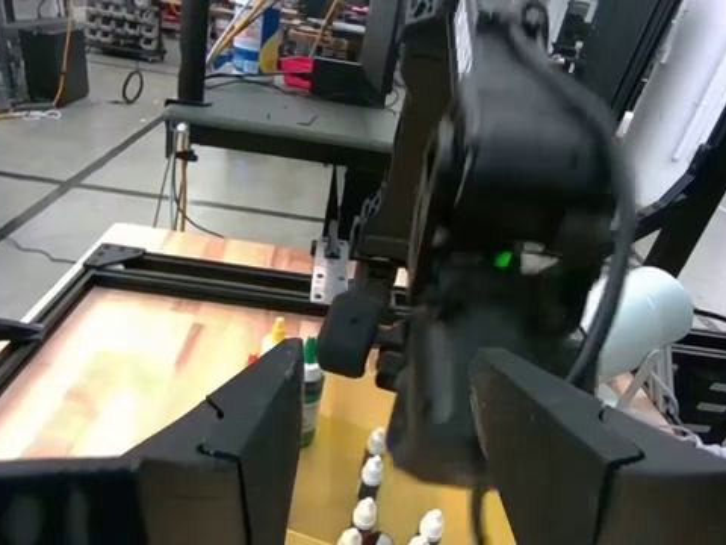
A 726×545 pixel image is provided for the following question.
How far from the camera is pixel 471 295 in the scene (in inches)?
7.86

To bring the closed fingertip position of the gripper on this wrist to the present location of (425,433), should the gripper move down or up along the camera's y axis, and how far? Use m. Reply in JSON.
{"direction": "down", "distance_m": 0.041}

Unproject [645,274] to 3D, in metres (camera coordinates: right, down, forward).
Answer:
(0.310, 0.003, 0.544)

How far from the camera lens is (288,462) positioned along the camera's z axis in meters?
0.09

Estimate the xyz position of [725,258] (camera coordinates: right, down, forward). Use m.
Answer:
(2.352, -0.092, 3.222)

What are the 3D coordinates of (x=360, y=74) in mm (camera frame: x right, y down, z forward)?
(-6, -456, 1137)

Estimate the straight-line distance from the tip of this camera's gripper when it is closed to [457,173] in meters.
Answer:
0.10

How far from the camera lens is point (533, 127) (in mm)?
183

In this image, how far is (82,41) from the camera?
12.887 ft

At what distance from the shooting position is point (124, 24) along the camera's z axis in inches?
202.54

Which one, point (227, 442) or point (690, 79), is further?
point (690, 79)

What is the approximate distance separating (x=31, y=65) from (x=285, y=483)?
470.1cm

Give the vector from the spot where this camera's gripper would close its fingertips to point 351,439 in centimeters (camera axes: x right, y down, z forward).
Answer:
(-1.8, 14.5, 37.3)

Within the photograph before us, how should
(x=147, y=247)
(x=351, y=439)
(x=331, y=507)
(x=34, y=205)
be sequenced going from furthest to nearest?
1. (x=34, y=205)
2. (x=147, y=247)
3. (x=351, y=439)
4. (x=331, y=507)

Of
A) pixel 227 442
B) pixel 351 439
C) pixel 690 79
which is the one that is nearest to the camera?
pixel 227 442

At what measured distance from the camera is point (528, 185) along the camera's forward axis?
185mm

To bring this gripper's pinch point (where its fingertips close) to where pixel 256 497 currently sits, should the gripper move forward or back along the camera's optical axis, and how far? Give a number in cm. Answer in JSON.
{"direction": "back", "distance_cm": 4.4}

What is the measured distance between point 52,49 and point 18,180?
160.1 cm

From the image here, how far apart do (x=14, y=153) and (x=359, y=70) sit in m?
2.85

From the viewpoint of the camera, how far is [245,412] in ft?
0.23

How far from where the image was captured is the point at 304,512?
0.41 metres

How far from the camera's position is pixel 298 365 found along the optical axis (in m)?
0.09

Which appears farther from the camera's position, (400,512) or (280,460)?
(400,512)

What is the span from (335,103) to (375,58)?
0.14 meters

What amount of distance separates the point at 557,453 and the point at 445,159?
0.14 m

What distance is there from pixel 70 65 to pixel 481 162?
4.61m

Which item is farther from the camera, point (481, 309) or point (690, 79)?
point (690, 79)
